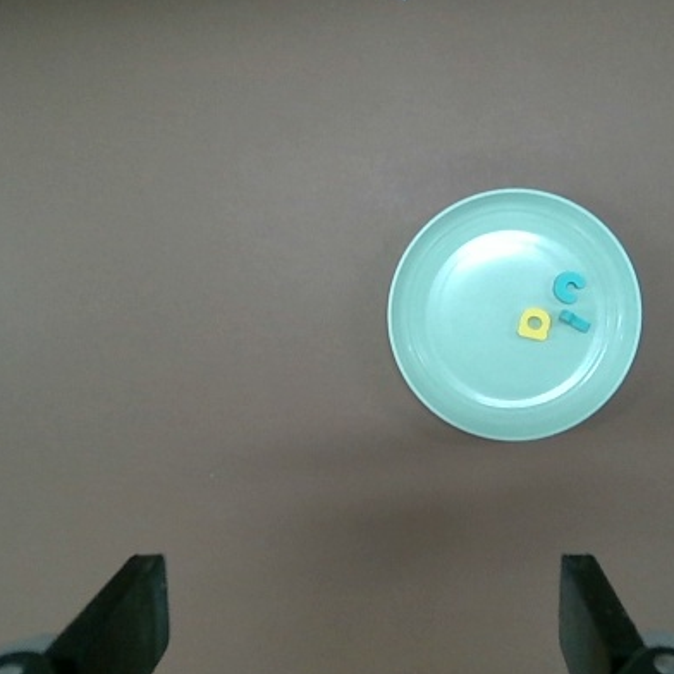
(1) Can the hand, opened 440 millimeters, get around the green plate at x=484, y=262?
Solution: Yep.
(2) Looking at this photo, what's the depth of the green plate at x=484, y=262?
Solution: 53.7 centimeters.
